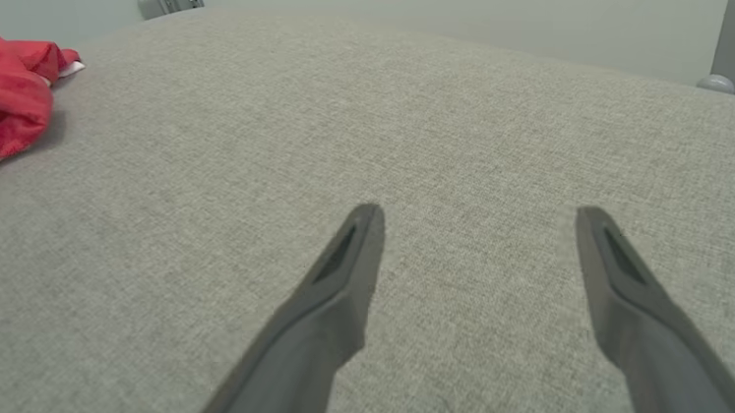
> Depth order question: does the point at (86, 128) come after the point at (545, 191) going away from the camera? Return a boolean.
True
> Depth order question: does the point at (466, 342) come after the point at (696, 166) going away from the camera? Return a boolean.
False
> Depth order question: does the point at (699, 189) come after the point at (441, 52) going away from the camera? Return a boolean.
False
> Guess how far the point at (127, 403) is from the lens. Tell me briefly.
Depth: 16 cm.
